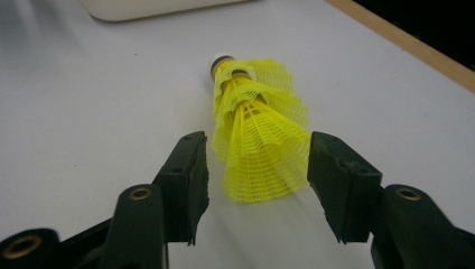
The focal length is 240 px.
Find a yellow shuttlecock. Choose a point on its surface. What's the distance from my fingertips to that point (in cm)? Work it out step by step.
Where the fingertips would meet: at (256, 148), depth ≈ 11.2 cm
Yellow shuttlecock: at (261, 136), depth ≈ 12.8 cm
Ahead = object depth - fingertip depth = 12.8 - 11.2 = 1.6 cm
Right of the fingertips ≈ 0.4 cm
Down from the fingertips ≈ -0.6 cm
Straight-line distance = √(ahead² + right² + down²) = √(1.6² + 0.4² + (-0.6)²) = 1.8 cm
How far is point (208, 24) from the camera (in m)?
0.286
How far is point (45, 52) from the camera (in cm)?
22.3
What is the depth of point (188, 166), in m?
0.076
